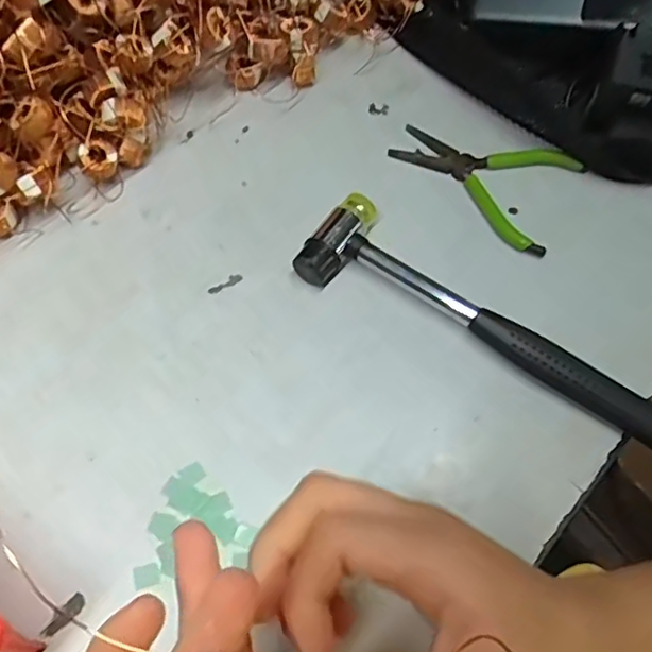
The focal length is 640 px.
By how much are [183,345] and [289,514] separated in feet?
0.52

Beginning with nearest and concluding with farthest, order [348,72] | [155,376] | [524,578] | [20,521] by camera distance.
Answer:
1. [524,578]
2. [20,521]
3. [155,376]
4. [348,72]

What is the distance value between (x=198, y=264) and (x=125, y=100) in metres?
0.11

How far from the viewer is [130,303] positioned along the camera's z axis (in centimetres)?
36.8

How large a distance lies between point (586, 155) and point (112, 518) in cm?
35.3

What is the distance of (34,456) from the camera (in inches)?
12.92

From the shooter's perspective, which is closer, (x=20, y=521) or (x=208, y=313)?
(x=20, y=521)

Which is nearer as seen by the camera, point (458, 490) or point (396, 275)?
point (458, 490)

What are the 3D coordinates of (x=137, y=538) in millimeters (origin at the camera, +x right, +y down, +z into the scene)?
(-92, 103, 309)

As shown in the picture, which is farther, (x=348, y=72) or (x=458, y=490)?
(x=348, y=72)

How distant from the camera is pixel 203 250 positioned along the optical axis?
388 millimetres

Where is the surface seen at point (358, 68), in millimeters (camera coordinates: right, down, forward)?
(23, -184, 456)

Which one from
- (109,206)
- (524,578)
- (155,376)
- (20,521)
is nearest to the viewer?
(524,578)

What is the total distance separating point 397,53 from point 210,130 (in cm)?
14.8

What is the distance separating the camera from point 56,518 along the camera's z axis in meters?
0.31

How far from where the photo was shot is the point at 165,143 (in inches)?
16.65

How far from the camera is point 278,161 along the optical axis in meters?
0.42

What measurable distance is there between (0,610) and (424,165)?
0.34 m

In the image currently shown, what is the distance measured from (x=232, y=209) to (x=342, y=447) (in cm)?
17.0

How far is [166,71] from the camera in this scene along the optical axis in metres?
0.41

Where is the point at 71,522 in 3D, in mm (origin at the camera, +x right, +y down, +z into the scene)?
(-125, 97, 313)

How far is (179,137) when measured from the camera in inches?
16.77

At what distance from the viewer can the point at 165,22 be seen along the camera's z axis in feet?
1.28
